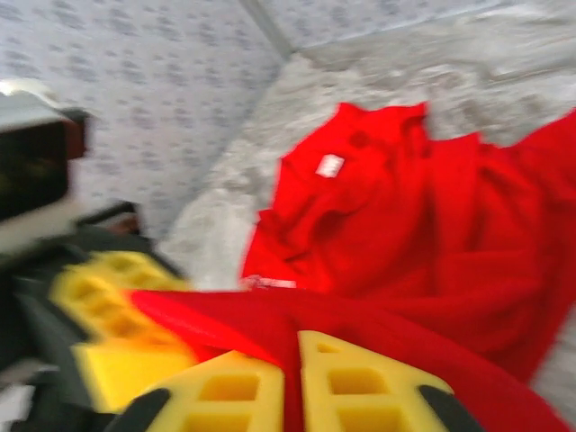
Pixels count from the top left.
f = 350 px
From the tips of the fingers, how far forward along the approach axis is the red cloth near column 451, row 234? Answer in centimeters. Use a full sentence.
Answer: Along the tool axis, the red cloth near column 451, row 234 sits beyond the tool tip by 18.8 cm.
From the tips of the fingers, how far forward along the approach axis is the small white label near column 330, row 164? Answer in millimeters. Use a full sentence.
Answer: Only counting the approach direction, the small white label near column 330, row 164 is forward of the fingertip plane by 419 mm.
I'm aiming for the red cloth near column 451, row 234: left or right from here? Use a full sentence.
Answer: The red cloth near column 451, row 234 lies to the gripper's right.
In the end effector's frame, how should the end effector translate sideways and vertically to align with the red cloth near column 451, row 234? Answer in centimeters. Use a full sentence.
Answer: It's 13.5 cm right and 6.6 cm down in the gripper's frame.
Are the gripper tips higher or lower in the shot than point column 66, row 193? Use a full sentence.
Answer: In the shot, the gripper tips appear lower than point column 66, row 193.
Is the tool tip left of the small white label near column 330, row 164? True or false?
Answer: True
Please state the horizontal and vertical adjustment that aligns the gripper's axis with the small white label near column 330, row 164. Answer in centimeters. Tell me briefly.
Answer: You'd move 6.0 cm right and 7.6 cm down.
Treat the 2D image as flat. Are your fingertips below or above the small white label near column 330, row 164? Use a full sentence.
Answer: The fingertips appear below the small white label near column 330, row 164 in the 2D image.
